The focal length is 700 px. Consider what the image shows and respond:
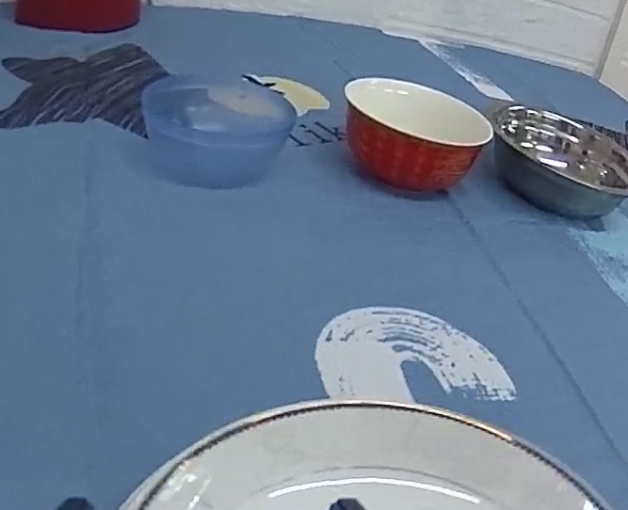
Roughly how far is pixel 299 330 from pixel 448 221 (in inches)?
6.90

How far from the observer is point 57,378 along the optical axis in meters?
0.288

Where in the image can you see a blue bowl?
[219,130]

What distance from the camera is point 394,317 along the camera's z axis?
37.8 cm

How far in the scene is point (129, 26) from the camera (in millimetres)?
718

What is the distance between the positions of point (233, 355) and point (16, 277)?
4.73 inches

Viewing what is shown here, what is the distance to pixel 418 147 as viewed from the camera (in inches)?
18.01

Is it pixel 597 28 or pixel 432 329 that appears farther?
pixel 597 28

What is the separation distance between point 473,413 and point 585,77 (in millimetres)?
801

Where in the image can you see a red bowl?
(417, 135)

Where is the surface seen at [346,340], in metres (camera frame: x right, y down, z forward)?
(0.017, 0.043, 0.355)

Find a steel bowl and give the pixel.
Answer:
(570, 172)

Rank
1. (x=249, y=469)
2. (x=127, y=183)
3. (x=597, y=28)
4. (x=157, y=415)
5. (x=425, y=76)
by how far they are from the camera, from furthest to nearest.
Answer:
(x=597, y=28) > (x=425, y=76) > (x=127, y=183) > (x=157, y=415) > (x=249, y=469)

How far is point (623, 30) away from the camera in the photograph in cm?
97.2

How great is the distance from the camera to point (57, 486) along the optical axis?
0.799 feet

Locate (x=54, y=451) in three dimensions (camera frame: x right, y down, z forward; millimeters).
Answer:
(-102, 76, 256)

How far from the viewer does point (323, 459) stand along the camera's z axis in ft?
0.786

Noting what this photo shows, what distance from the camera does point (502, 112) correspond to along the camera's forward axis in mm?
573

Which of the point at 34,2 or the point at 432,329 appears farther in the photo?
the point at 34,2
